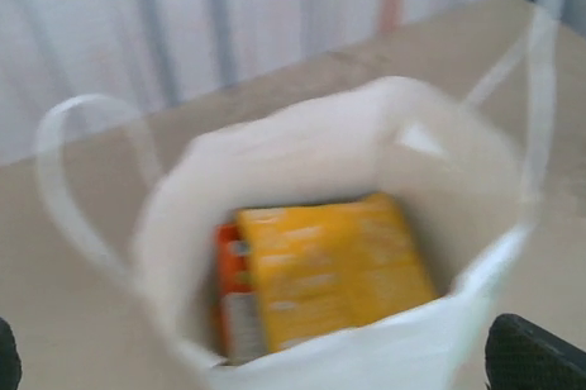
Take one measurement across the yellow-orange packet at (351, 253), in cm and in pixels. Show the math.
True size ≈ 13.0 cm
Opposite edges: (250, 284), (411, 235)
Size in pixels = sqrt((411 - 250)^2 + (284 - 235)^2) = 168 px
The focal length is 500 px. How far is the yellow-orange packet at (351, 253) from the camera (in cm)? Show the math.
Distance from the camera = focal length * true size / size in pixels = 500 * 13.0 / 168 = 38.7 cm
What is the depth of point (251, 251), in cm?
36.1
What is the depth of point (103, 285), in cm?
53.5
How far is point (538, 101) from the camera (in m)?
0.651
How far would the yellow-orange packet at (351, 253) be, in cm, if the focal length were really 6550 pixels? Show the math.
Distance from the camera = focal length * true size / size in pixels = 6550 * 13.0 / 168 = 506.8 cm
